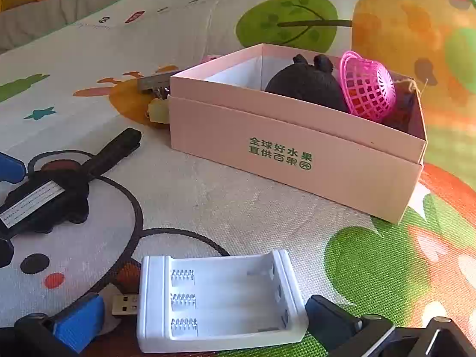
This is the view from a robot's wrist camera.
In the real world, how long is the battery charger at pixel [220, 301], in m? It comes to about 0.070m.
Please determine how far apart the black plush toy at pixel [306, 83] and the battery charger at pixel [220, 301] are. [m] Approximately 0.204m.
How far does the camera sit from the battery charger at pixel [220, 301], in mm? The camera is 137mm from the battery charger at pixel [220, 301].
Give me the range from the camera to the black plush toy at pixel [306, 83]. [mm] Its depth is about 246mm.
